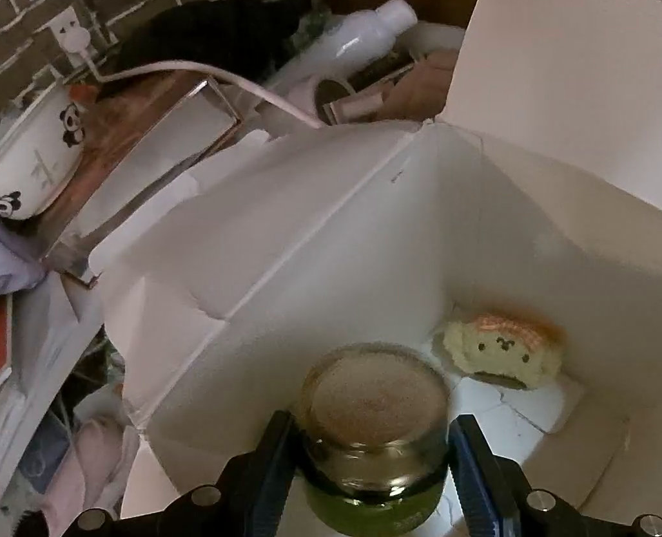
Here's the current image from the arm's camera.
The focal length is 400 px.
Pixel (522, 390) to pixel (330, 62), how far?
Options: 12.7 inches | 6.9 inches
12.7 inches

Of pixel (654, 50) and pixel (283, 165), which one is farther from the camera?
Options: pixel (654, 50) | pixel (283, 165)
pixel (283, 165)

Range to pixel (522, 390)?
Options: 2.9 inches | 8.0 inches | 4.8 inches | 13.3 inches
8.0 inches

